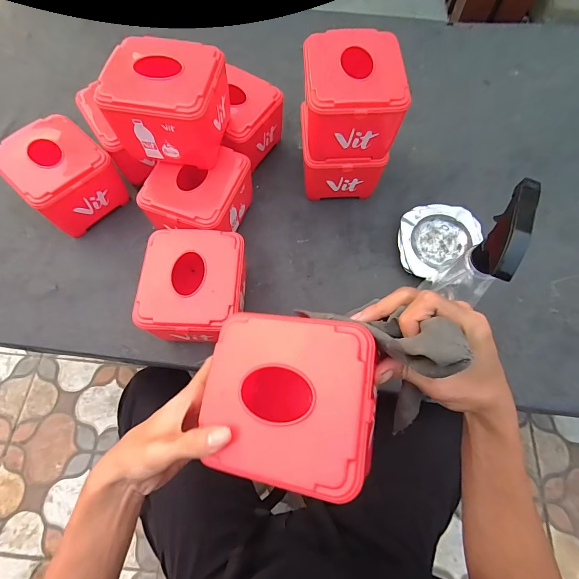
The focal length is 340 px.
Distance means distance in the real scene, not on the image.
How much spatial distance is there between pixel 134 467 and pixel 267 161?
0.476m

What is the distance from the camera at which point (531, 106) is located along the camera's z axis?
60.7cm

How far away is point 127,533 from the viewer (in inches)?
11.10

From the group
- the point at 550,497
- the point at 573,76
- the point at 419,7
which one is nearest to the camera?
the point at 573,76

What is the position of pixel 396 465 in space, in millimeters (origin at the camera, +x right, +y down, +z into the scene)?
(152, 251, 482)

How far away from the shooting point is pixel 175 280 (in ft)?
1.261

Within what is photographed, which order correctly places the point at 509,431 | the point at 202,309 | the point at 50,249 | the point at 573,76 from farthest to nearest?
the point at 573,76 → the point at 50,249 → the point at 202,309 → the point at 509,431

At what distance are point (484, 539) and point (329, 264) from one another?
0.347 metres

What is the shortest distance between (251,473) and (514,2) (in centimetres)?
126.6

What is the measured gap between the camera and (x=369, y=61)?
391mm

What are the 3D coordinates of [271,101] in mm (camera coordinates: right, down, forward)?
(-26, -275, 495)

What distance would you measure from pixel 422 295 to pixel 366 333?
0.158 feet

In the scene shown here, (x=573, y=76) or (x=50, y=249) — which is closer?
(x=50, y=249)

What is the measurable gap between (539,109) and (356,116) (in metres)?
0.445

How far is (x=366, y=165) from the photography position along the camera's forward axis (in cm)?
46.9

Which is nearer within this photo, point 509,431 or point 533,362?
point 509,431

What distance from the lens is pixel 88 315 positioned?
46.0 centimetres

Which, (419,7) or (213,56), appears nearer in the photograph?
(213,56)

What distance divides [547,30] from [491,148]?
0.344 meters

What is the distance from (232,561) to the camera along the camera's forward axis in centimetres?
40.8

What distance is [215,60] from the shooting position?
1.281 ft

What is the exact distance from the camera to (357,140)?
1.391 ft

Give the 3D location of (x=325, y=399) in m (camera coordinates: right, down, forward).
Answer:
(0.024, 0.075, 0.229)
